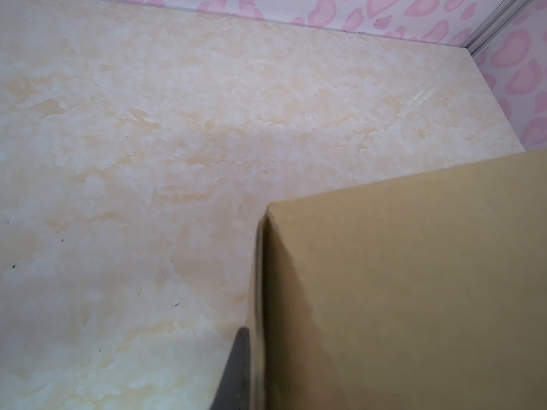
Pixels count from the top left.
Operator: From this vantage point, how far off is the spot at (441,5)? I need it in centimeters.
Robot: About 55.2 cm.
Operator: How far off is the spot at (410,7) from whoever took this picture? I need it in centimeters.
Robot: About 54.3 cm.
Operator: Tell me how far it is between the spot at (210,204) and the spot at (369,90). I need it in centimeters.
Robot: About 37.2 cm.
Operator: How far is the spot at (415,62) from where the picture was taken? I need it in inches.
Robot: About 21.7 in.
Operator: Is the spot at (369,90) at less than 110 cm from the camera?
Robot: Yes.
